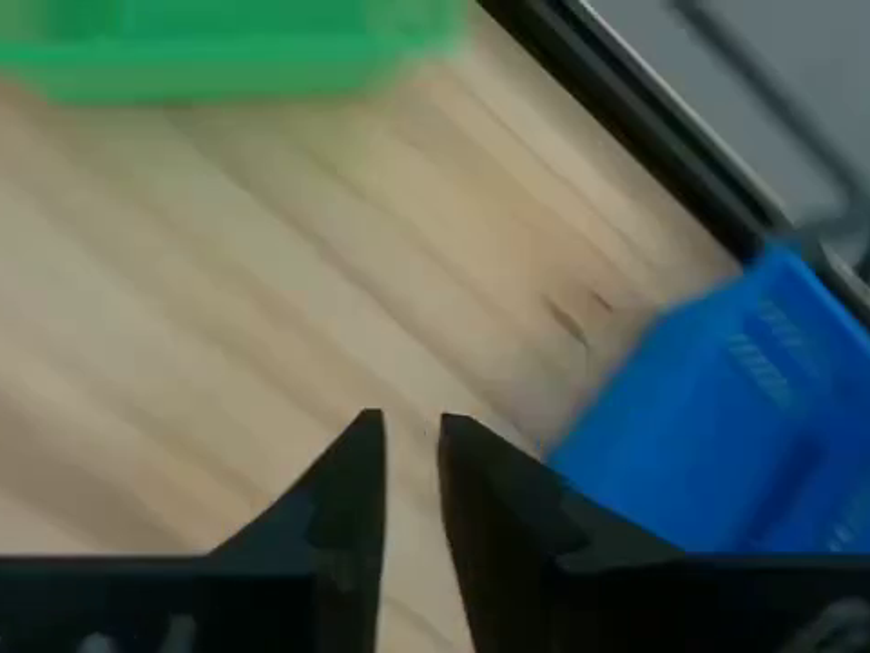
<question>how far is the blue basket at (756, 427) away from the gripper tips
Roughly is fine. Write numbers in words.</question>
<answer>Ten inches</answer>
